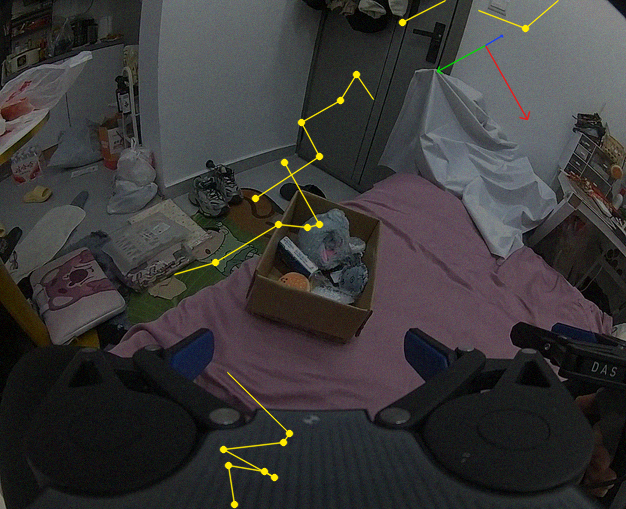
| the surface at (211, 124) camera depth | 116.2 cm. |
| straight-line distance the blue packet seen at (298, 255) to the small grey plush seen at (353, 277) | 8.4 cm. |
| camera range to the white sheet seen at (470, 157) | 82.0 cm. |
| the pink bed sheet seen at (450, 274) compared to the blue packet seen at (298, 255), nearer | The blue packet. |
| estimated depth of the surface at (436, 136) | 75.9 cm. |
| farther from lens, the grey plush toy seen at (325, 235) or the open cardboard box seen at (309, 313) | The grey plush toy. |
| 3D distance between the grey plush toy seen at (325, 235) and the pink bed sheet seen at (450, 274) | 27.6 cm. |
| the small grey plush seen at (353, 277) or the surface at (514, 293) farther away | The surface at (514, 293). |
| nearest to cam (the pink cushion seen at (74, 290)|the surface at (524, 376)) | The surface at (524, 376). |
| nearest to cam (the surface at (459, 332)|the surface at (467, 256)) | The surface at (459, 332). |
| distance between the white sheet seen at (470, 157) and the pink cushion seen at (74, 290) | 134.4 cm. |
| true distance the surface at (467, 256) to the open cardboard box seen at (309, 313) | 41.9 cm. |
